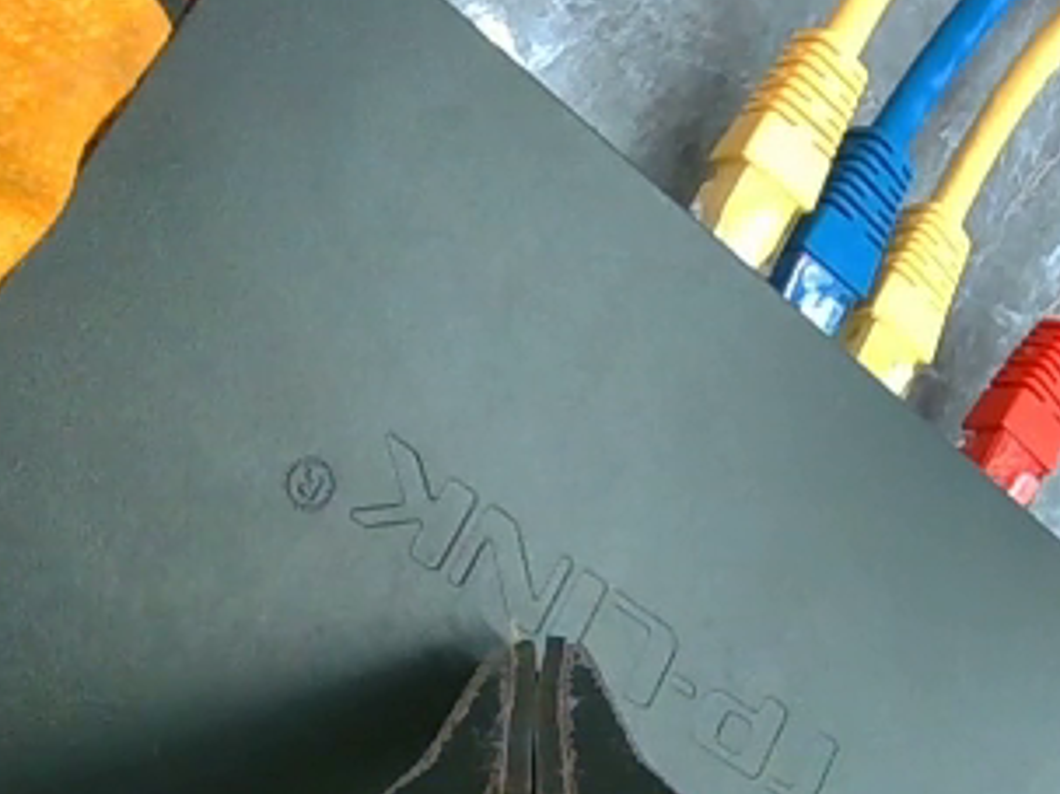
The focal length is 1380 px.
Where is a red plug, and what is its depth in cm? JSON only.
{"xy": [1016, 424], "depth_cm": 20.3}
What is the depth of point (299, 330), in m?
0.143
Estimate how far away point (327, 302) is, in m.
0.145
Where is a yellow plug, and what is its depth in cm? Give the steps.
Position in the image: (778, 152)
Opposite edges: (740, 117), (824, 174)
Span in the image = √((824 − 740)² + (174 − 117)²) = 102 px
Real span ≈ 1.4 cm
Distance = focal length × real span ÷ span in the image = 1380 × 1.4 ÷ 102 = 18.9 cm
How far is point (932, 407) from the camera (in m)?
0.222
